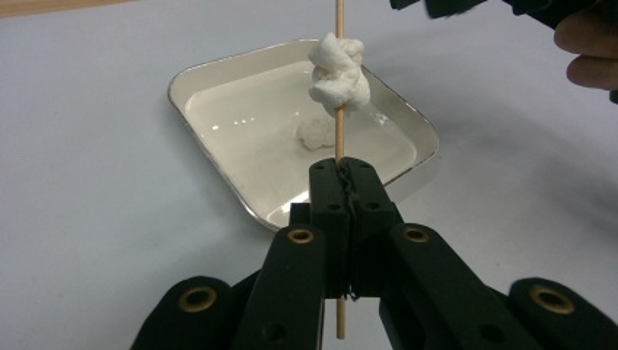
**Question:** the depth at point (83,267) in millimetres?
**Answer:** 153

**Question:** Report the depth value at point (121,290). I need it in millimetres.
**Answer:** 150

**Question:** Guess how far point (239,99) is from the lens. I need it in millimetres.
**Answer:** 239

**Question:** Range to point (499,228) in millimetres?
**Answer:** 209

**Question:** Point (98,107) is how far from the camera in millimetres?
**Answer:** 215

